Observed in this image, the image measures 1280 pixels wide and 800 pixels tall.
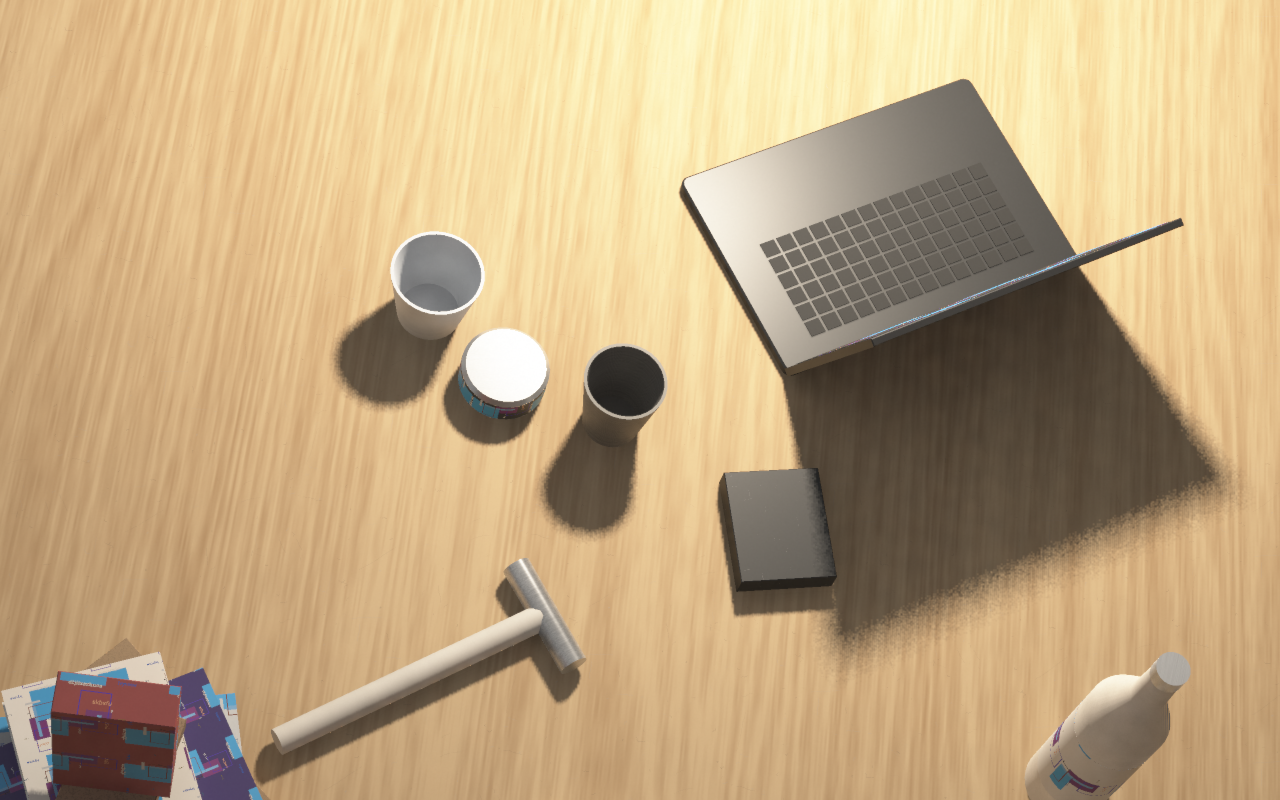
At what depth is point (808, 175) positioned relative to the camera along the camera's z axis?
2.865 metres

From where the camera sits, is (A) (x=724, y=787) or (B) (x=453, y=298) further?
(B) (x=453, y=298)

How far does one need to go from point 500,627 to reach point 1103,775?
55.6 cm

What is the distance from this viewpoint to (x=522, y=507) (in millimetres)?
2660

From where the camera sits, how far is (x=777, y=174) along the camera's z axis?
2.859 metres

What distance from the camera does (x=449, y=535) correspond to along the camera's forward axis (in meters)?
2.635

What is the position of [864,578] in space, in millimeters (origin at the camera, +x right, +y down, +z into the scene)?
(213, 170, 2689)

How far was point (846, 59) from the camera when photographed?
2.950 meters

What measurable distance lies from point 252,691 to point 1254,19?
4.357ft

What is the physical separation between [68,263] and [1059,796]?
3.456 feet

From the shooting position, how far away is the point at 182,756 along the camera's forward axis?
7.851ft

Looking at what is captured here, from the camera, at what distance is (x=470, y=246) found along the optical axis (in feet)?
8.809

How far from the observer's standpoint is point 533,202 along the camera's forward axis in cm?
280.9

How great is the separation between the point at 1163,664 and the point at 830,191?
27.60 inches

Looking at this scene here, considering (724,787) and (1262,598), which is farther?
(1262,598)

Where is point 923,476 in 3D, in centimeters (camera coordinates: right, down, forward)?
(27.5, 7.4, 274.9)

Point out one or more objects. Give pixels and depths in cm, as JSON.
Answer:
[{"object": "box", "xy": [114, 733], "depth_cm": 222.0}, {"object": "cup", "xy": [435, 283], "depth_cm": 274.3}]
